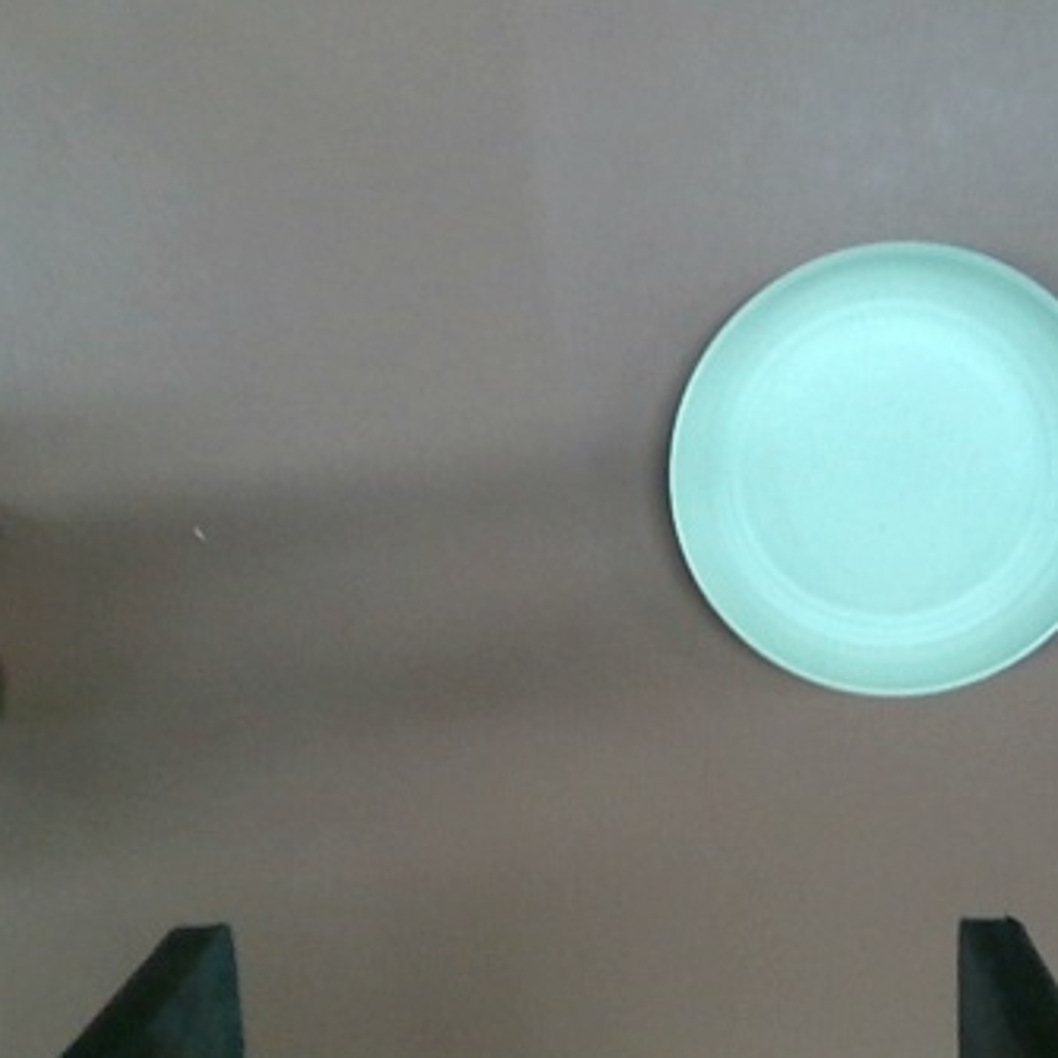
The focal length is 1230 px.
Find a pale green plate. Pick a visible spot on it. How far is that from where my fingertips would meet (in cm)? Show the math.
Where the fingertips would meet: at (599, 942), depth ≈ 16.4 cm
Pale green plate: at (901, 431), depth ≈ 61.0 cm
Forward = object depth − fingertip depth = 61.0 − 16.4 = 44.6 cm
Right of the fingertips ≈ 12.1 cm
Down from the fingertips ≈ -9.3 cm
Total distance = √(forward² + right² + down²) = √(44.6² + 12.1² + (-9.3)²) = 47.1 cm
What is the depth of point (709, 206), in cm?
60.1
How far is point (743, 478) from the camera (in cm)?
61.6
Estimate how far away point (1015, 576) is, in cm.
61.2
